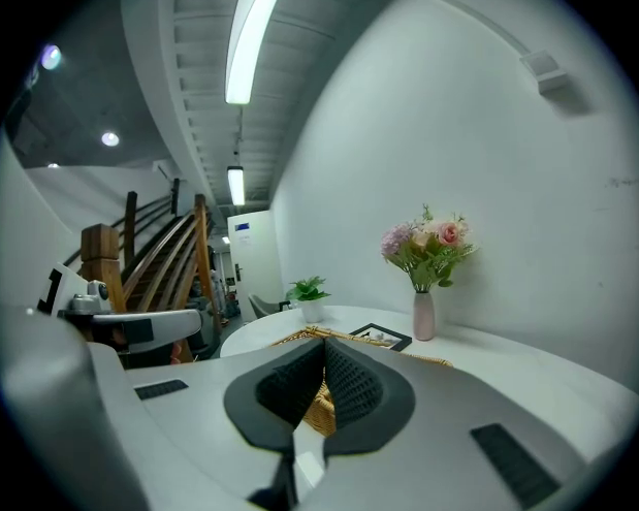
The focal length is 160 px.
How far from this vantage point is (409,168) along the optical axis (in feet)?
1.461

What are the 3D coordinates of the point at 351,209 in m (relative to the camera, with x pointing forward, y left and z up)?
(0.764, -0.161, 0.236)

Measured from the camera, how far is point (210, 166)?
1963mm

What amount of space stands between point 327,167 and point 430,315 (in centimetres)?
94.8

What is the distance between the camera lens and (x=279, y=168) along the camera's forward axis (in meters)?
2.088

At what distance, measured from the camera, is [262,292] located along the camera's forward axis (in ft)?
9.126

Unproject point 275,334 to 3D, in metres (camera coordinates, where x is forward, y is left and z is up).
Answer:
(0.524, 0.164, -0.290)

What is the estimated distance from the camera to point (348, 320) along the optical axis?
1.855ft

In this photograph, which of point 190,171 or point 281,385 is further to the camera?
point 190,171

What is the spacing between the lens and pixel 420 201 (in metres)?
0.433

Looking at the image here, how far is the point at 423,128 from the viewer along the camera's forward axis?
1.182 feet

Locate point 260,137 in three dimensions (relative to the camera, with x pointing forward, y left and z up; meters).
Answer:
(1.696, 0.767, 1.525)

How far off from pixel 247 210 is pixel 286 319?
3293 mm

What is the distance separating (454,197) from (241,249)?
9.945 ft

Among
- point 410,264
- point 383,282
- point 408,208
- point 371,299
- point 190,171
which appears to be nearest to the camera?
point 410,264

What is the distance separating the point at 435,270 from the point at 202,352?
2.326 meters

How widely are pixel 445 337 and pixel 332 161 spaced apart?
0.986 metres

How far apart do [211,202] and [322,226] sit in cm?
291.4

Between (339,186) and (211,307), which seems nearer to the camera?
(339,186)

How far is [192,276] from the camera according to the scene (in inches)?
75.22

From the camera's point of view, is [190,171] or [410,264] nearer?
[410,264]

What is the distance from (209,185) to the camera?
2.349 metres

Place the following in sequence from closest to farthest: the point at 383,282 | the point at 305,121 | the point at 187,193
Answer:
1. the point at 383,282
2. the point at 305,121
3. the point at 187,193
